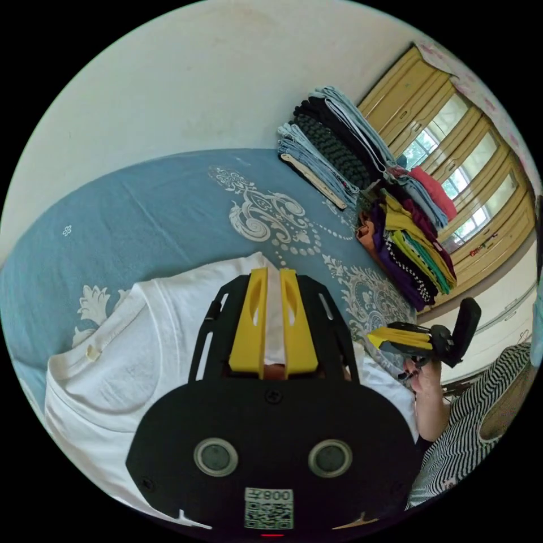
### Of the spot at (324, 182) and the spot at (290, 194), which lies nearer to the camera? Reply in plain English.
Of the spot at (324, 182) and the spot at (290, 194), the one in front from the camera's view is the spot at (290, 194).

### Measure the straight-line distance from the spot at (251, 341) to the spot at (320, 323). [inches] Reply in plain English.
The real-world distance between the spot at (251, 341) and the spot at (320, 323) is approximately 1.4 inches.

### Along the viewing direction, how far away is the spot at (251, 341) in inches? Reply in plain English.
The estimated depth of the spot at (251, 341) from the camera is 2.8 inches.

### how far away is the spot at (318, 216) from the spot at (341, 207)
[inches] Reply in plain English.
Taking depth into account, the spot at (341, 207) and the spot at (318, 216) are 6.0 inches apart.

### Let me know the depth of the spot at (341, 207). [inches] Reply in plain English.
The distance from the camera to the spot at (341, 207) is 18.7 inches.

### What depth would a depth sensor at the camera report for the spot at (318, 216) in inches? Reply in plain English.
The distance between the camera and the spot at (318, 216) comes out to 15.6 inches.

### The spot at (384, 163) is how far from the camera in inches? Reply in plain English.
The distance between the camera and the spot at (384, 163) comes out to 13.1 inches.

